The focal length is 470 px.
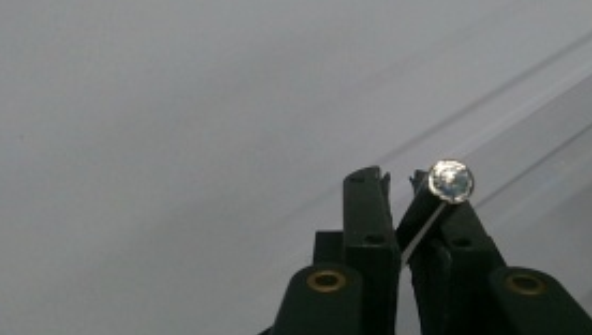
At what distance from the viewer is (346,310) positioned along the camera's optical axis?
0.065m

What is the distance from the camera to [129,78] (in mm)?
208

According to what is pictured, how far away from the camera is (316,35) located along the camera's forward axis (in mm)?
210

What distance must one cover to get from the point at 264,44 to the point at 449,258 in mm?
157

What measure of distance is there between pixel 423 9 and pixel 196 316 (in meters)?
0.162

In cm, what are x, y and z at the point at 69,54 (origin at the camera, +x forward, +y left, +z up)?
(21.8, 9.8, 4.9)

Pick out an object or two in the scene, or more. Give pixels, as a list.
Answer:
- small screw (451, 181)

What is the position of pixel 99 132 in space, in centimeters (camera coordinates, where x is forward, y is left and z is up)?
(19.6, 7.7, 1.4)

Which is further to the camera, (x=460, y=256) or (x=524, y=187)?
(x=524, y=187)

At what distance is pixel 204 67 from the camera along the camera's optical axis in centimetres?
20.7

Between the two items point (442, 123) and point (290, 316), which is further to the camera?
point (442, 123)

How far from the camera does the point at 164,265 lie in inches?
6.52

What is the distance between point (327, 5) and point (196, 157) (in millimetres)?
94

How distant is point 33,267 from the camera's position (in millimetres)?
171

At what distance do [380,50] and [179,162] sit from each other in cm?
9.7

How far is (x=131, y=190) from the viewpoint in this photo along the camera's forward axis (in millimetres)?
181

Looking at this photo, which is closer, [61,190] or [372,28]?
[61,190]

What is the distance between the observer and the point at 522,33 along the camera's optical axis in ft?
0.651
